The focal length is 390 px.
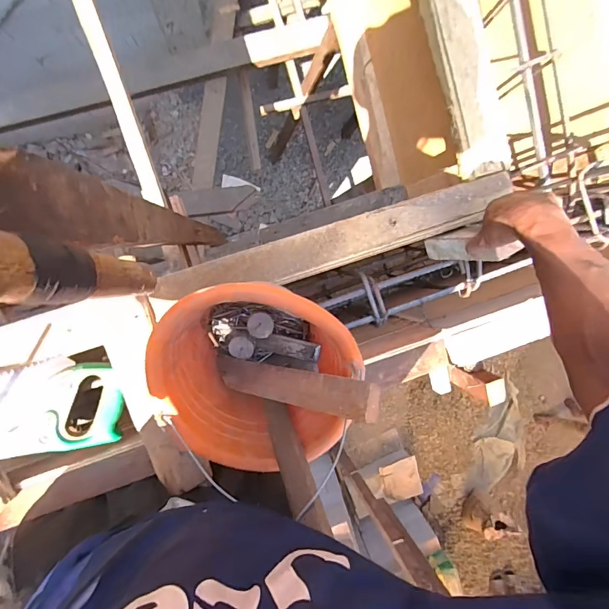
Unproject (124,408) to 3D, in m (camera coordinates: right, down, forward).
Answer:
(-0.266, 0.154, 0.578)

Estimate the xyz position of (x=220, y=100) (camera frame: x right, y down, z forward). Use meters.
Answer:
(-0.386, -0.931, 1.794)

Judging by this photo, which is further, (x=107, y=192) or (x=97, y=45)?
(x=97, y=45)

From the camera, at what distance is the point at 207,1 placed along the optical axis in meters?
2.163

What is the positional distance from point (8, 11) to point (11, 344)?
2195 mm

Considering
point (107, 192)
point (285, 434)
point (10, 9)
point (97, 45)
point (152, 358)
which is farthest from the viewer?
point (10, 9)

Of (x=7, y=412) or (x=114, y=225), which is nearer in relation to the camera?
(x=114, y=225)

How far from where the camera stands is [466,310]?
2.311ft

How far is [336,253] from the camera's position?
0.609m

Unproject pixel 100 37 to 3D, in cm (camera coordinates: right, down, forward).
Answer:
(-43.3, -56.6, 83.1)

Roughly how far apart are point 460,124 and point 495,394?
772 millimetres

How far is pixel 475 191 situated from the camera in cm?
62.7

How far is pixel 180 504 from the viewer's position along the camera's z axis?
44.1 cm

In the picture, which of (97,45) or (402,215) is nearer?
(402,215)

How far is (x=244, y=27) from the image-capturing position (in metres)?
1.920

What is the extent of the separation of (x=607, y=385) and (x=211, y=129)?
1815 millimetres

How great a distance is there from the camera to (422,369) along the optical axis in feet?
2.072

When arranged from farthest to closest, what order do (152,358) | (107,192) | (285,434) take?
(285,434), (152,358), (107,192)

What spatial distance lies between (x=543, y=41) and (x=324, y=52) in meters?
1.107

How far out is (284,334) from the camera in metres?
0.584

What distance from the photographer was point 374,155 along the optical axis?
97.6 cm

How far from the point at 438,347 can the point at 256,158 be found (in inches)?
70.19

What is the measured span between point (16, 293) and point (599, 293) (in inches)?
16.69
